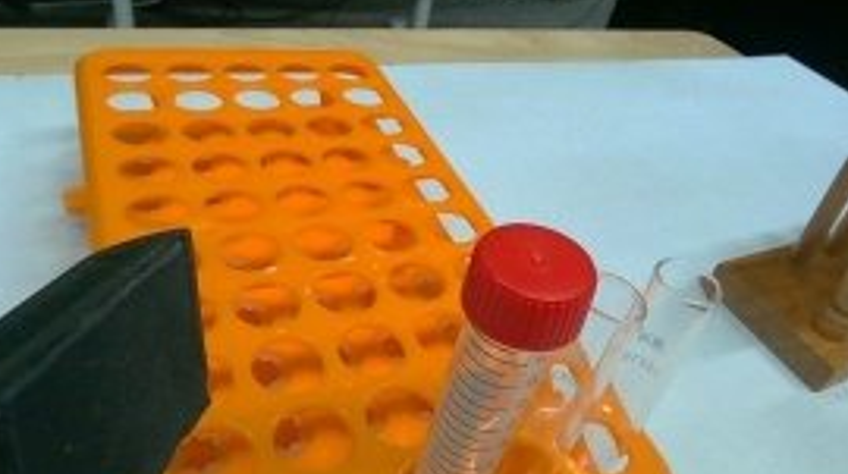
1. If you were moving the pegged rack near x=796, y=287 instead, would you move it right or left, as the camera sees it, to put it dead centre?
left
2. Would the test x < width / 2 evaluate to true for the pegged rack near x=796, y=287?
no
